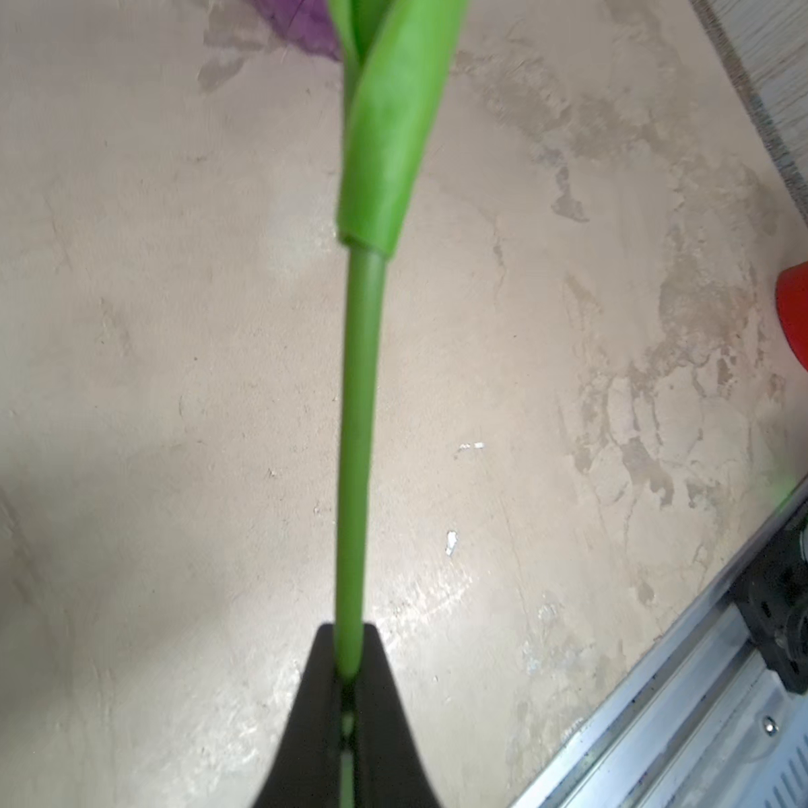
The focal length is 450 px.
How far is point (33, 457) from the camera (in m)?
0.175
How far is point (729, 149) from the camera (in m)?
0.443
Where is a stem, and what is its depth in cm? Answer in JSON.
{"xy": [363, 262], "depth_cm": 6.1}
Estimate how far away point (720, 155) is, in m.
0.434
